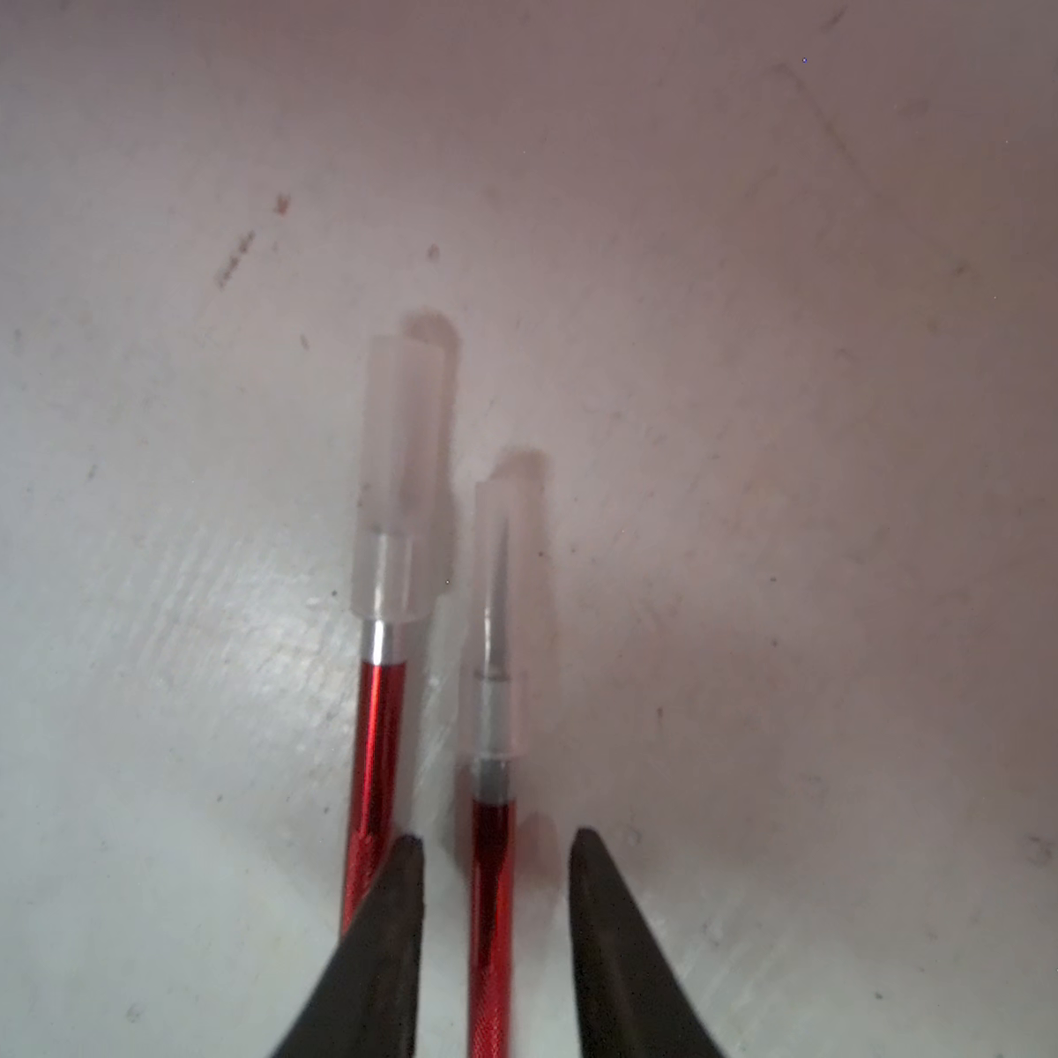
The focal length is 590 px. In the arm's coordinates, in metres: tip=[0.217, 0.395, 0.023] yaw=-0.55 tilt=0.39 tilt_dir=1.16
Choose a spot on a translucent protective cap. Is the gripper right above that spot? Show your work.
Translucent protective cap: at (409, 365)
Spot straight below the gripper: (507, 833)
Offset right in the image ≈ -0.016 m
Offset up in the image ≈ 0.076 m
Image right, in the arm's axes = (cos(yaw), sin(yaw)) = (cos(-0.55), sin(-0.55)) = (0.853, -0.523)
Image up, in the arm's axes = (-sin(yaw), cos(yaw)) = (0.523, 0.853)
Move = offset right · image right + offset up · image up = -0.016 · (0.853, -0.523) + 0.076 · (0.523, 0.853) = (0.026, 0.073) m
New position = tip + move = (0.217, 0.395) + (0.026, 0.073) = (0.243, 0.468) m
Length of the move = √(0.026² + 0.073²) = 0.077 m
Lined up (within 0.02 m)? 0.077 ≥ 0.02, so no
